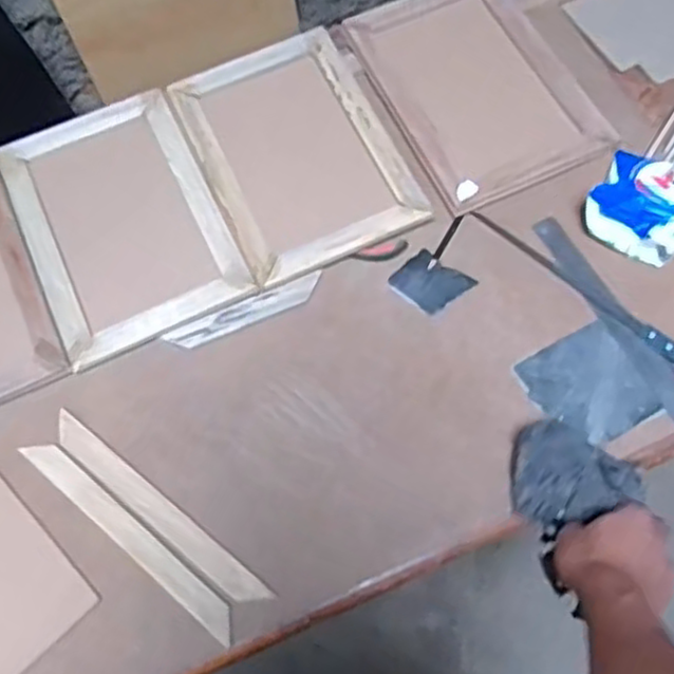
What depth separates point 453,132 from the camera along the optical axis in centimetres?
87.3

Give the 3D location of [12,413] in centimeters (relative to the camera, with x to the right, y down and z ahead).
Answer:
(-32.8, 7.8, 75.9)

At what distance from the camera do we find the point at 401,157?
2.795 feet

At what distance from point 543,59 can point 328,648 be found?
1.01 metres

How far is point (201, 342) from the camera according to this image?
0.80m

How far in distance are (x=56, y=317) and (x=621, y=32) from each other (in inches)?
29.78

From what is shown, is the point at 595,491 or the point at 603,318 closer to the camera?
the point at 595,491

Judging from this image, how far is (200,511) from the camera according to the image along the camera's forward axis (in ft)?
2.39

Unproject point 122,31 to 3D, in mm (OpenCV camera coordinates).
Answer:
(-306, -434, 1089)

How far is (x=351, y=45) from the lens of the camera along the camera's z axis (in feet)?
3.01

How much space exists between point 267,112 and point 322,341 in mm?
292

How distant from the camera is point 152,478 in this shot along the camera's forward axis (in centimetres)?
74.2

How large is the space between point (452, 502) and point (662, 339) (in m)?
0.28

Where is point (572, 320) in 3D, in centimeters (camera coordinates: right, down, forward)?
(24.6, -1.7, 79.2)

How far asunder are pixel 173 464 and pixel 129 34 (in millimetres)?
676

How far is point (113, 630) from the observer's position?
2.236 feet

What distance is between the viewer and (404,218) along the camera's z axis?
2.689ft

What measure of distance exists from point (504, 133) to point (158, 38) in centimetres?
56.0

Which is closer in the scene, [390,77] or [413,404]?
[413,404]

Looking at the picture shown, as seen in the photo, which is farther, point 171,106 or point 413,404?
point 171,106

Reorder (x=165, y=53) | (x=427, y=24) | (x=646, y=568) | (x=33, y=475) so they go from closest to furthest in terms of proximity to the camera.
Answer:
1. (x=646, y=568)
2. (x=33, y=475)
3. (x=427, y=24)
4. (x=165, y=53)

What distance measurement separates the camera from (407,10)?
93.2 centimetres

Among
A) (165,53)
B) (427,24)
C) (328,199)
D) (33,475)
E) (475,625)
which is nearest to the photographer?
(33,475)
